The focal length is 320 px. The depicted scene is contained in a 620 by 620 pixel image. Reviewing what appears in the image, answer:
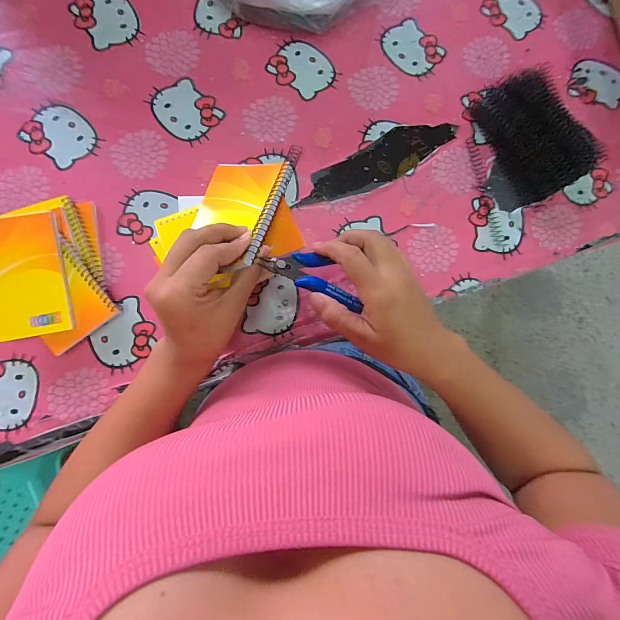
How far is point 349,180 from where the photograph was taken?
1.371ft

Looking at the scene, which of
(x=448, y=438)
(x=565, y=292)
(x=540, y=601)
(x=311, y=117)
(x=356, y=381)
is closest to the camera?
(x=540, y=601)

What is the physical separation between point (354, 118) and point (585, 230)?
13.73 inches

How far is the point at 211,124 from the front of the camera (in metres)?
0.408

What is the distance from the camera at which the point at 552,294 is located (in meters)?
1.296

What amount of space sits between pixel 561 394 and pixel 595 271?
22.76 inches

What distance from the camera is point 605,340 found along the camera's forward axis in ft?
4.413

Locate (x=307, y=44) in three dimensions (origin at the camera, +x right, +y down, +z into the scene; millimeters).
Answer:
(-4, -361, 422)

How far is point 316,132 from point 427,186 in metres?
0.164

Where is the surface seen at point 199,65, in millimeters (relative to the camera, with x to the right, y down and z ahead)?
(-145, -322, 411)

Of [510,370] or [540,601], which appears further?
[510,370]

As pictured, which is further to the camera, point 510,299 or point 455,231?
point 510,299

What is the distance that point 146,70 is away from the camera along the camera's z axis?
1.333 ft

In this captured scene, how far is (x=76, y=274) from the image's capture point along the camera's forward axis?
361 millimetres

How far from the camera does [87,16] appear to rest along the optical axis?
15.79 inches

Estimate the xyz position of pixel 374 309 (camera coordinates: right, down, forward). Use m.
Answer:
(0.050, -0.002, 0.251)

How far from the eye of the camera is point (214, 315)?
244 millimetres

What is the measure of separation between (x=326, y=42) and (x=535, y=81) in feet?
0.923

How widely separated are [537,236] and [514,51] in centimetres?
27.1

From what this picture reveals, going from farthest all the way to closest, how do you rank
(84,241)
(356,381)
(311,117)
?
(311,117), (84,241), (356,381)

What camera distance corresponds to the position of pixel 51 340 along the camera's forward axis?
0.356 meters

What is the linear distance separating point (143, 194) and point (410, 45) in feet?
1.365

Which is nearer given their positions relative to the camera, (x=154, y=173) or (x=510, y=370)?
(x=154, y=173)
